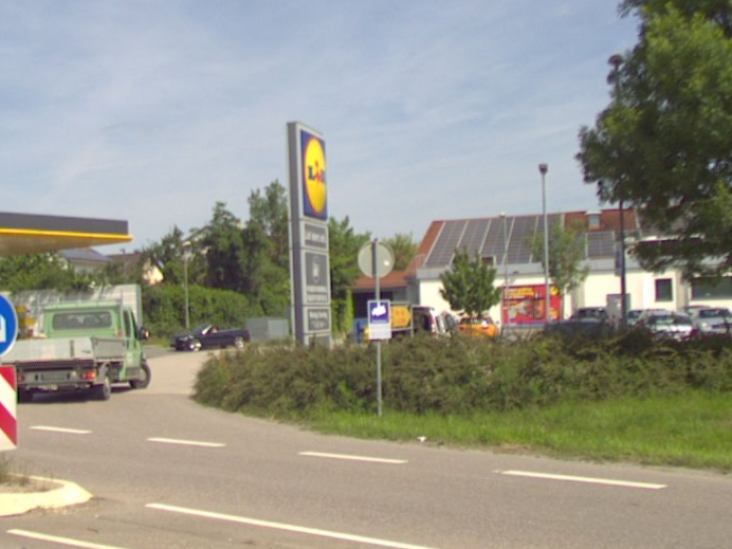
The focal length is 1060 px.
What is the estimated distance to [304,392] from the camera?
1840 cm

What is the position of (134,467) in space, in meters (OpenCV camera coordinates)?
(-2.76, 2.23, 12.27)

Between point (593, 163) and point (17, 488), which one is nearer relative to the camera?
point (17, 488)

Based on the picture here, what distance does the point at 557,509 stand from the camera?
9.33 metres

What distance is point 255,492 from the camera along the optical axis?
10.1 meters

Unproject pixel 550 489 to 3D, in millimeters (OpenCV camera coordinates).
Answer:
(1737, 2024, 10478)

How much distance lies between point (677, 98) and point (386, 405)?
20.9ft

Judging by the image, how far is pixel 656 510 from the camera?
30.4 feet

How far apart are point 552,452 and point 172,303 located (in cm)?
5075

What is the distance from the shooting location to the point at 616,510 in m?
9.26

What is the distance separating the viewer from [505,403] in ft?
55.5

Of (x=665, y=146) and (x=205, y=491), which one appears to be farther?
(x=665, y=146)

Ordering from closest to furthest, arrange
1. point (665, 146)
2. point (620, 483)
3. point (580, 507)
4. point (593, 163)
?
point (580, 507) → point (620, 483) → point (665, 146) → point (593, 163)

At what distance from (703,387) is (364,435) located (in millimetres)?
5222

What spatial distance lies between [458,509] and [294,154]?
15559 millimetres

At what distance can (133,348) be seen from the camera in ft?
85.8

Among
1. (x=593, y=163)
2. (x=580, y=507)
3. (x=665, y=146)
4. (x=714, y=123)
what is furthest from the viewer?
(x=593, y=163)

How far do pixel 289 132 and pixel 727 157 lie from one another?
396 inches

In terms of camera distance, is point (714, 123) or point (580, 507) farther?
point (714, 123)

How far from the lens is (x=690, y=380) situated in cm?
1699

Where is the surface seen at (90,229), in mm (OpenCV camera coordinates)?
(-12023, -1944, 44885)

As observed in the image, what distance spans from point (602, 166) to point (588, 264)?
4752 centimetres

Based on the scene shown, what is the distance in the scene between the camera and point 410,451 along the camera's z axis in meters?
14.2
